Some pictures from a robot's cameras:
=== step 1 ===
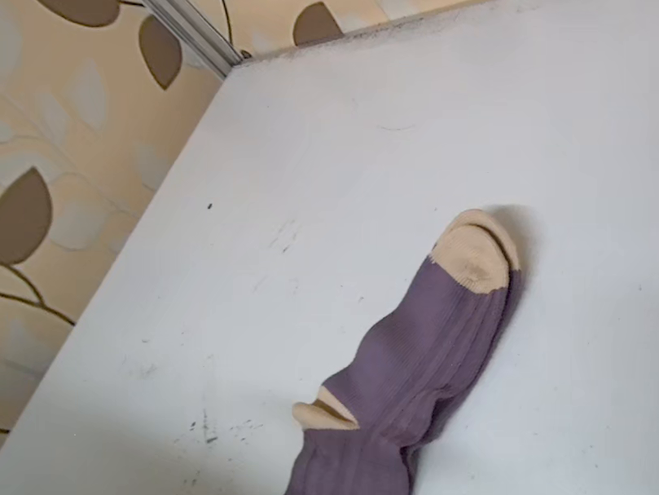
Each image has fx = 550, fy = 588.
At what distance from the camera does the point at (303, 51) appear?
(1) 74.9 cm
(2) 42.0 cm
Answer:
1
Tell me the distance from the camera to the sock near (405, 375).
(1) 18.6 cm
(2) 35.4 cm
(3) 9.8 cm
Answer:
2
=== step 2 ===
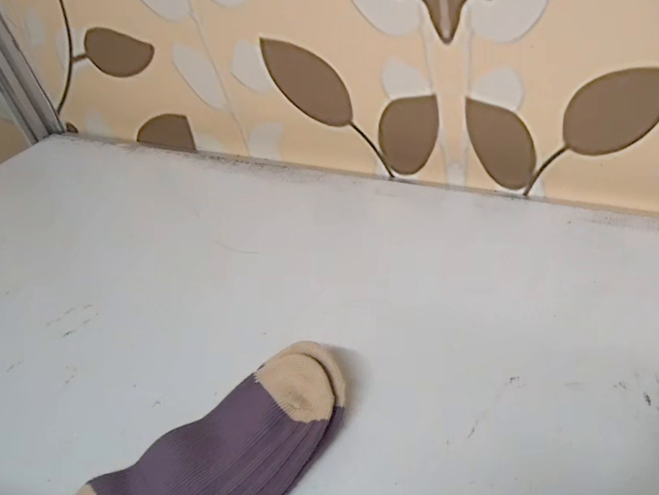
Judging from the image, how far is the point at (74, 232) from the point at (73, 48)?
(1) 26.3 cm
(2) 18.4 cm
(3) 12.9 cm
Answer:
1
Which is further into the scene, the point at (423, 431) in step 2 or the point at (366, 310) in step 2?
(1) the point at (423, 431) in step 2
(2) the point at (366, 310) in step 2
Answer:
2
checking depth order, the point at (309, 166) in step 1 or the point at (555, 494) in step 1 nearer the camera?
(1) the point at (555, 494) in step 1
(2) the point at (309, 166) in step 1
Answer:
1
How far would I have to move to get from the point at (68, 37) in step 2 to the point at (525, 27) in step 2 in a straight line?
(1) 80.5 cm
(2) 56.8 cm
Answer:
2
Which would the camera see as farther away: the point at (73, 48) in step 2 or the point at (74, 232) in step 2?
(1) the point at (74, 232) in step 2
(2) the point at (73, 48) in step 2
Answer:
2
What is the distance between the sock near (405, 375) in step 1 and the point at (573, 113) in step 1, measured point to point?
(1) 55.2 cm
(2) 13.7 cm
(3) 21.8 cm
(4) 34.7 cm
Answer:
3
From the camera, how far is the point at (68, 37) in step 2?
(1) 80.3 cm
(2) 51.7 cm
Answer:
1
